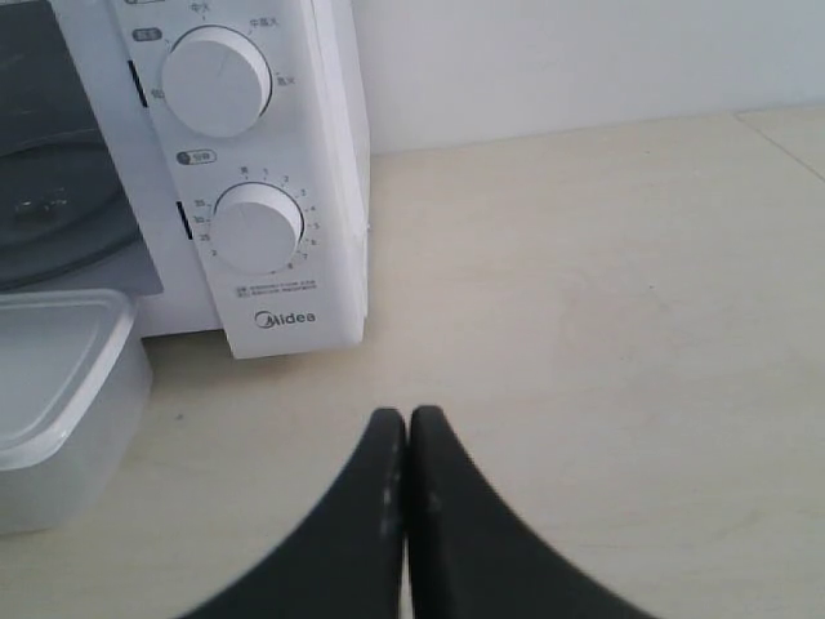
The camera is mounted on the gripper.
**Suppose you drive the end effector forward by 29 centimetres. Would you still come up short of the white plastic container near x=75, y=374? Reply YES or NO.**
NO

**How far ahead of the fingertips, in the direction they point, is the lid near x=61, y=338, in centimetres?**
23.0 centimetres

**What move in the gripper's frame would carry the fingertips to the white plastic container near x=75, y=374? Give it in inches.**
6.8 inches left, 3.6 inches down, 7.9 inches forward

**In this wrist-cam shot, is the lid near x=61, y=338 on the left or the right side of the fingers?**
left

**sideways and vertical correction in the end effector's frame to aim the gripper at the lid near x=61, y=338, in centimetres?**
19.4 centimetres left, 8.4 centimetres down

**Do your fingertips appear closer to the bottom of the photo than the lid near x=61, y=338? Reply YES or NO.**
YES

